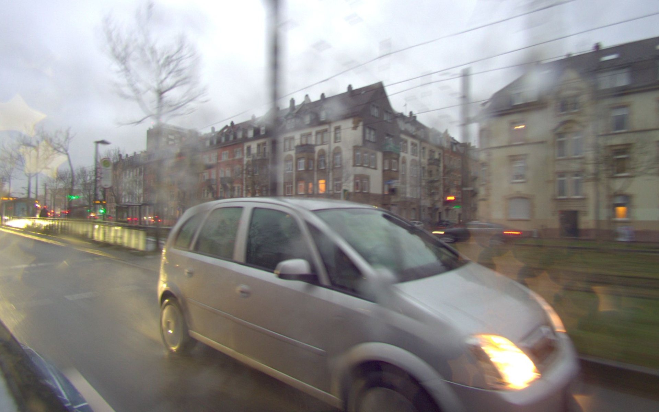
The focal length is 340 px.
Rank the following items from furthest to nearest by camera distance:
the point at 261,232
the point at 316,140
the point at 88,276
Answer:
the point at 316,140 > the point at 88,276 > the point at 261,232

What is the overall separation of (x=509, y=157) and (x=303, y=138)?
29.3 m

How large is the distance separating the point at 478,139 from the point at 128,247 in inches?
1364

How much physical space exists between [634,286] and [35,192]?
107 feet

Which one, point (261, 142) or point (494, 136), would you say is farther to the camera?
point (261, 142)

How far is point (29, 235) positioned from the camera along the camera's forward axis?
21963mm

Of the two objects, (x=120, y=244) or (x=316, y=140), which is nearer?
(x=120, y=244)

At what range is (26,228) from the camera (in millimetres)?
23876

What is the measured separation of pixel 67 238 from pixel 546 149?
3688 cm

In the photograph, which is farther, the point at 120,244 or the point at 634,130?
the point at 634,130

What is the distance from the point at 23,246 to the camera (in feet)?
52.3

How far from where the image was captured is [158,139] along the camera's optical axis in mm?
12091

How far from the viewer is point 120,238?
12.9 metres

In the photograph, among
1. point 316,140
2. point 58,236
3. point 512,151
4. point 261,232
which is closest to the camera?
point 261,232

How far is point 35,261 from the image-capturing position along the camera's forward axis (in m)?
10.9

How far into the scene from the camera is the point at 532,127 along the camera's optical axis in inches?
1270

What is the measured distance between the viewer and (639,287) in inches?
288

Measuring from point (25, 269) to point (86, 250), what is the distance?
4.11 m

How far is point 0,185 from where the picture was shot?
140 feet

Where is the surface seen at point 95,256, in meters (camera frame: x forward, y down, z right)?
(11.84, 1.73, -7.90)

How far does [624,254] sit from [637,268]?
2.48 metres

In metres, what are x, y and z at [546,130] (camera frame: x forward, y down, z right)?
(31.34, -6.57, 20.36)

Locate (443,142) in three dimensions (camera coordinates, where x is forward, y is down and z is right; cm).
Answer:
(6686, -1171, 2337)
